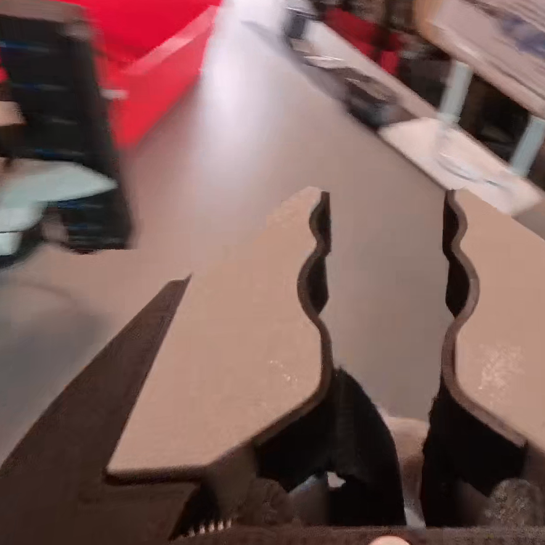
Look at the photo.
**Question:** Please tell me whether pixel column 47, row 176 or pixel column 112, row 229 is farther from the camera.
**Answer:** pixel column 112, row 229

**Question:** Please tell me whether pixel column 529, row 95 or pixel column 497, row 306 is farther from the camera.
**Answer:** pixel column 529, row 95

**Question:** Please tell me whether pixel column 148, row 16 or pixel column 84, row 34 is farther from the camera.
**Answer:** pixel column 148, row 16

